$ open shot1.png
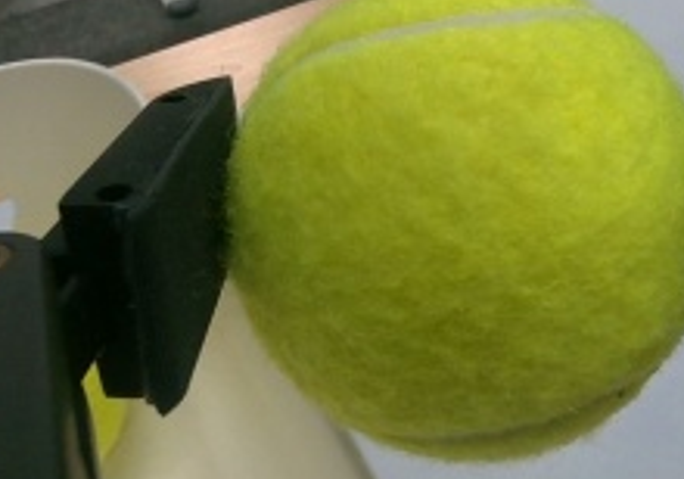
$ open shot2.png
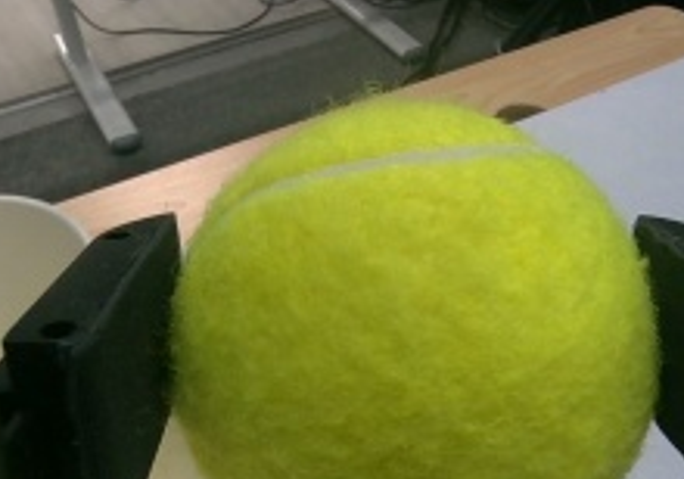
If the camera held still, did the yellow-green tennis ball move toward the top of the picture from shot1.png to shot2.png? no
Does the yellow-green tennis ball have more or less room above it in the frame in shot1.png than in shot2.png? less
